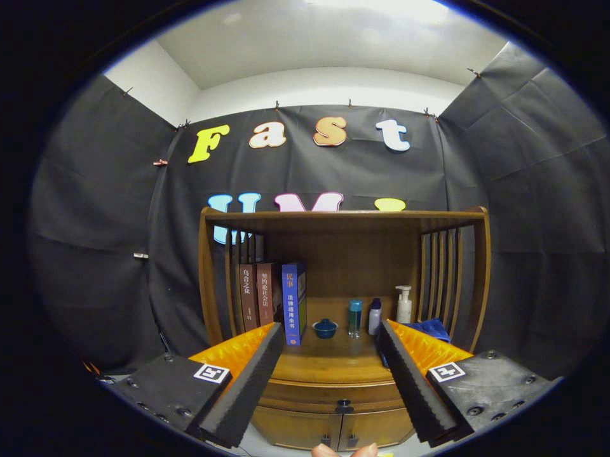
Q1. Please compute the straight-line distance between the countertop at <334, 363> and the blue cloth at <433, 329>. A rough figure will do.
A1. 0.26 m

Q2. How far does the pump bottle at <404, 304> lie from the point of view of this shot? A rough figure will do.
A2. 0.51 m

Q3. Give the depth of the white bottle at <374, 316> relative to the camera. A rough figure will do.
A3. 0.53 m

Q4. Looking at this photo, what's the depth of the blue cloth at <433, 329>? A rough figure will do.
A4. 0.38 m

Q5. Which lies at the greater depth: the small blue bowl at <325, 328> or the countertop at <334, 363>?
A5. the small blue bowl

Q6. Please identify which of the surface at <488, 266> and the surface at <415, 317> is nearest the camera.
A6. the surface at <488, 266>

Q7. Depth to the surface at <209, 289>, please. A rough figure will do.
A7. 0.36 m

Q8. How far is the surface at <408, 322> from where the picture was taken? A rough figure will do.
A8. 0.48 m

